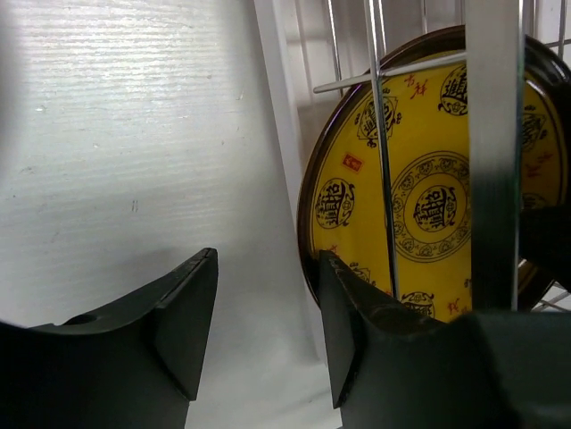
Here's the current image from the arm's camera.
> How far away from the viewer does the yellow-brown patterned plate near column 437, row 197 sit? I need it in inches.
6.5
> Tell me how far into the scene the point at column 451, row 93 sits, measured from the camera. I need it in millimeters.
150
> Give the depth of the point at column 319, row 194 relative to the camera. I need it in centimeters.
14.7
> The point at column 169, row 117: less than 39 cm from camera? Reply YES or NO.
YES
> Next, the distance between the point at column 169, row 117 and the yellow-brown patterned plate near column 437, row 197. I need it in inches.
5.5
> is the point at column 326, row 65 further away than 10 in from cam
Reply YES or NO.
NO
